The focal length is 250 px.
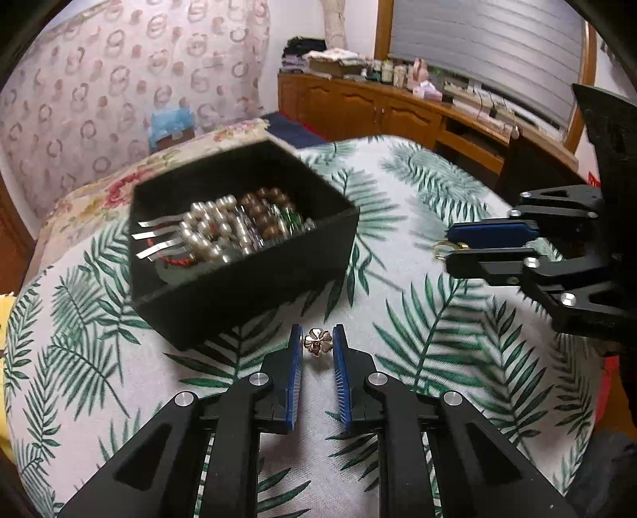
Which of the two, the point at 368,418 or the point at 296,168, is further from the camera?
the point at 296,168

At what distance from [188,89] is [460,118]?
6.046 ft

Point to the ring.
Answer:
(448, 249)

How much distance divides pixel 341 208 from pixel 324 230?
27 millimetres

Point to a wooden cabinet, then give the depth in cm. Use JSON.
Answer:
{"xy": [374, 110], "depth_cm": 120.6}

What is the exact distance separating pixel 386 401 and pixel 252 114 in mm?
2236

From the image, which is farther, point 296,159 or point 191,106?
point 191,106

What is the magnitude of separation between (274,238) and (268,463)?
0.137 meters

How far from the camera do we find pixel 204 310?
11.4cm

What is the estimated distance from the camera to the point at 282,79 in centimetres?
162.1

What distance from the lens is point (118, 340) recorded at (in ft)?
0.414

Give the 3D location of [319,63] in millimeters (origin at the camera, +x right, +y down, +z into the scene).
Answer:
(4, -1463, 1270)

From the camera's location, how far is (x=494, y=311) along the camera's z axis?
0.159m

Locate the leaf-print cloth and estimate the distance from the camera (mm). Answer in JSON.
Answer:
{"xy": [418, 319], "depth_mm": 154}

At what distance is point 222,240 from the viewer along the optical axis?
0.478 ft

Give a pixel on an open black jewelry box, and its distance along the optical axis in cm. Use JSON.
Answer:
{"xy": [247, 279], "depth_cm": 11.7}

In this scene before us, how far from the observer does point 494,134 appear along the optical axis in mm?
767

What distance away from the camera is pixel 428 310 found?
15.8cm

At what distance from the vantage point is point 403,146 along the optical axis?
33.9 centimetres

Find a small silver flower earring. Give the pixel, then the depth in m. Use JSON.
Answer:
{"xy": [317, 341], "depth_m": 0.128}

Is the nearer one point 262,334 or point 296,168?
point 262,334

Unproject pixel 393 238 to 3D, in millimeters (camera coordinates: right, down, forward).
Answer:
(64, -28, 202)
